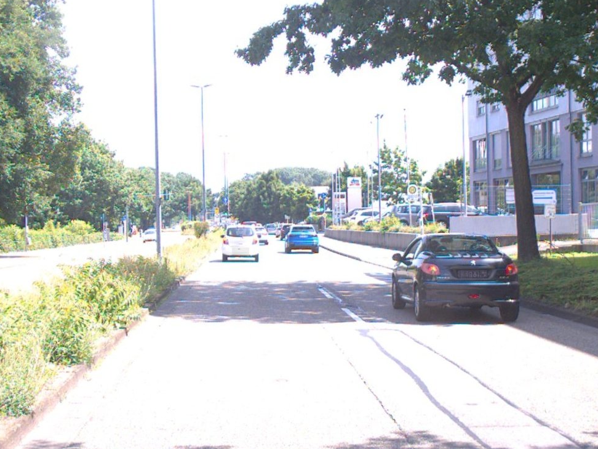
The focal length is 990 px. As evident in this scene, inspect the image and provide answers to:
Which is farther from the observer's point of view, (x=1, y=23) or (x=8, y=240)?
(x=8, y=240)

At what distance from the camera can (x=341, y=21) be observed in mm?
18614

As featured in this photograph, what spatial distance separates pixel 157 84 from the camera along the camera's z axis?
30752mm

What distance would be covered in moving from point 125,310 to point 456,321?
531 centimetres

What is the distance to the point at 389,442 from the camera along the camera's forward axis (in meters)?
7.21

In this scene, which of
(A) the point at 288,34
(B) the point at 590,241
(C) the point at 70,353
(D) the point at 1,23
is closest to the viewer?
(C) the point at 70,353

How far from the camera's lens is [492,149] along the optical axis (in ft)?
251

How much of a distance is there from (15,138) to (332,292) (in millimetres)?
33137

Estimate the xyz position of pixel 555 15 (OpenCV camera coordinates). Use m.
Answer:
(5.04, -3.92, 19.70)

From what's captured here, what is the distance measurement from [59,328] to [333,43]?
45.5 feet

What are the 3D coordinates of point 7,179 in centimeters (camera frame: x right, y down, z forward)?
(-1547, -228, 5225)

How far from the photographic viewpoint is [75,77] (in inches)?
2335

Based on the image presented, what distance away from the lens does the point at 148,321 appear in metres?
15.7

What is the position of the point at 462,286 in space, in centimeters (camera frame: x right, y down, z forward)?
(249, 89, 1515)

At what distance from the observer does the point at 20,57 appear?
52760 mm

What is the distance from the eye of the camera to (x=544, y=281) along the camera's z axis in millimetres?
18841

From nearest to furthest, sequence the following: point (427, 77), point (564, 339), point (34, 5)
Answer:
1. point (564, 339)
2. point (427, 77)
3. point (34, 5)

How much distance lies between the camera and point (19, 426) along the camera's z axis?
6.95 m

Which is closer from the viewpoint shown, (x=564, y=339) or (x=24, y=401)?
(x=24, y=401)

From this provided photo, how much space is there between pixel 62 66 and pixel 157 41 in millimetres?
28544

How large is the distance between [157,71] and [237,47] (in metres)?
10.8

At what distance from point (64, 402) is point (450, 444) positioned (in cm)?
335
